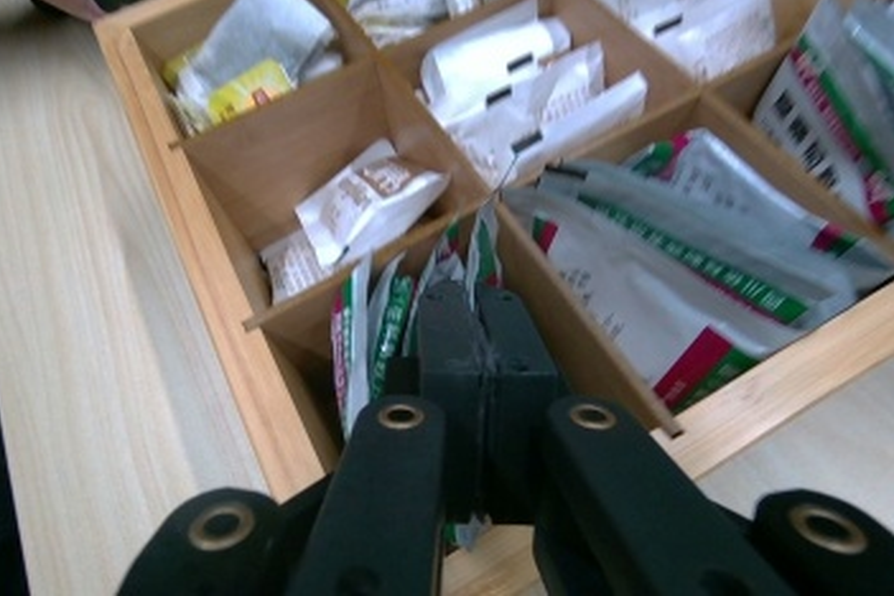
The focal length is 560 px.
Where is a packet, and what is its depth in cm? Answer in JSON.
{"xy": [370, 202], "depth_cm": 16.9}
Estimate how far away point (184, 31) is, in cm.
21.0
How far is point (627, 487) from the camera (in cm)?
5.8
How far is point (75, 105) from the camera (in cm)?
29.4
